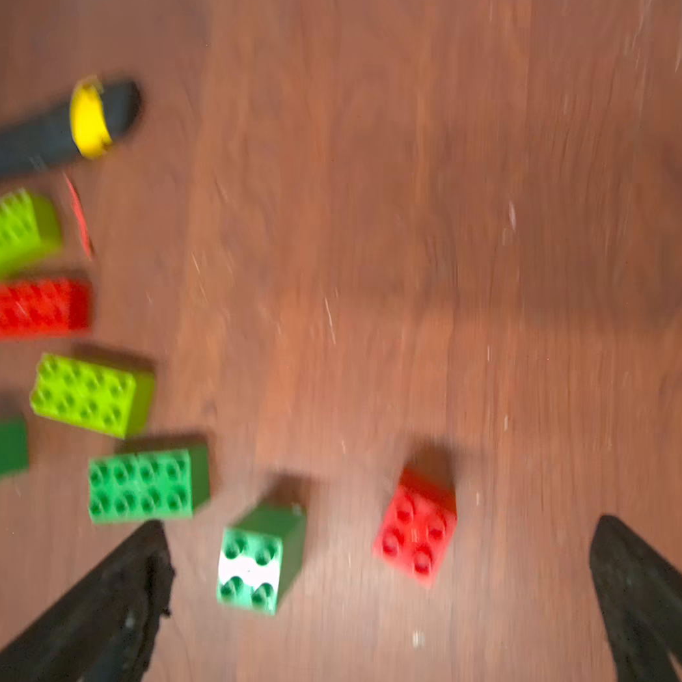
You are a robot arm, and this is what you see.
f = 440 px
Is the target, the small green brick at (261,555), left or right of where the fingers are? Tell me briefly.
Left, that's it.
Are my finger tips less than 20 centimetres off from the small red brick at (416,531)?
yep
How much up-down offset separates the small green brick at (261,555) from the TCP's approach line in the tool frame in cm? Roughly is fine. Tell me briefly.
Roughly 12 centimetres down.
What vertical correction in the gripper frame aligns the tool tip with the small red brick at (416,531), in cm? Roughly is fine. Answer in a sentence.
Move the gripper 10 centimetres down.
